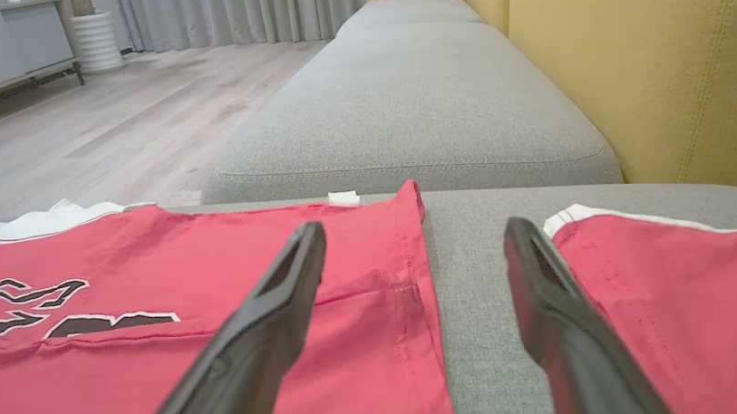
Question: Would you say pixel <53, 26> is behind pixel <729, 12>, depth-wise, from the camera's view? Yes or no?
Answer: yes

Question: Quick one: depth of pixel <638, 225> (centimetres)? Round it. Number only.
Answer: 23

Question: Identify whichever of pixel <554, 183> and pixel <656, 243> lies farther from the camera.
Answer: pixel <554, 183>

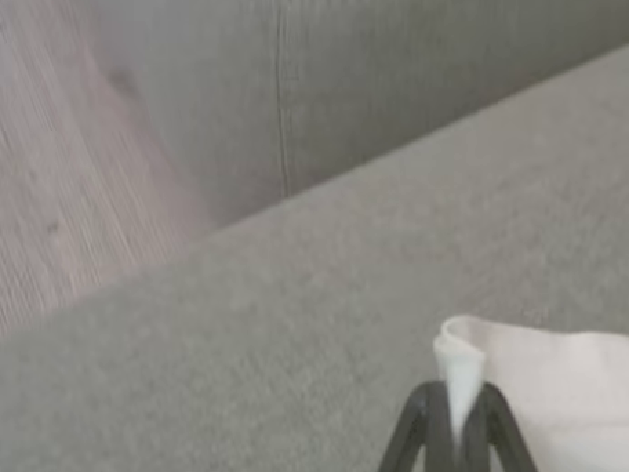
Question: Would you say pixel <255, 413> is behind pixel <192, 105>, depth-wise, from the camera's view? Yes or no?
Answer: no

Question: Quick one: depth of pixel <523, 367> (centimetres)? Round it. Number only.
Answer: 13

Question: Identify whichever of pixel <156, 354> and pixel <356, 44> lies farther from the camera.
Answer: pixel <356, 44>

